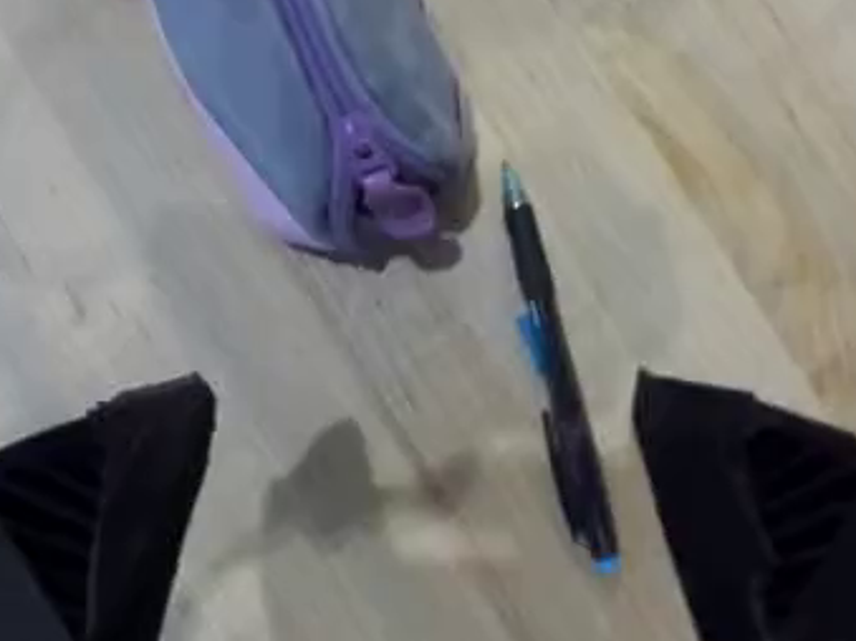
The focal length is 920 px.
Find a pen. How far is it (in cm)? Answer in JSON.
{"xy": [569, 435], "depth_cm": 32.5}
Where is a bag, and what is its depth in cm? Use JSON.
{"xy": [311, 61], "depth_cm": 25.7}
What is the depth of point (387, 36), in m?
0.27
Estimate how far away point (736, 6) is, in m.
0.34
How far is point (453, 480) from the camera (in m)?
0.33
